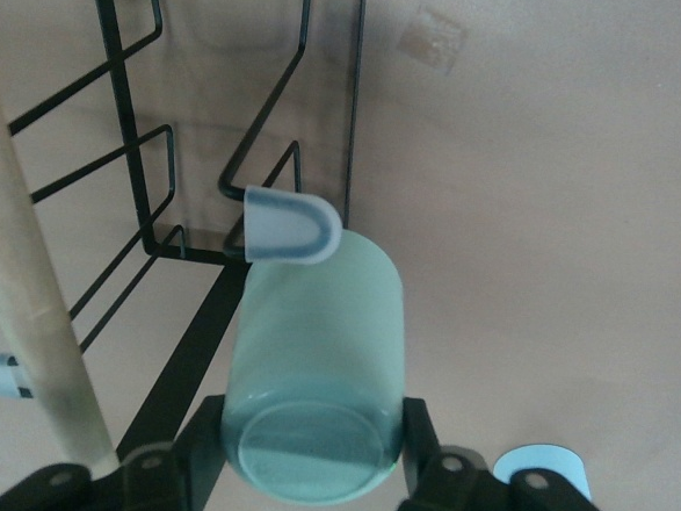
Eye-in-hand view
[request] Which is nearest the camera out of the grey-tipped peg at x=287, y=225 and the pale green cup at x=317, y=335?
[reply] the grey-tipped peg
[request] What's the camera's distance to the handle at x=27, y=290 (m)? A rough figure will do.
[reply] 0.10 m
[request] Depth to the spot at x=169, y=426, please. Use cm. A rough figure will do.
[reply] 18 cm
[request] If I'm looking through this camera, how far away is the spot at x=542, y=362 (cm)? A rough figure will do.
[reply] 33 cm
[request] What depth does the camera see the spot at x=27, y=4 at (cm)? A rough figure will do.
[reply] 23 cm
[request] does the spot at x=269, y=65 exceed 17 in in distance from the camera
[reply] no
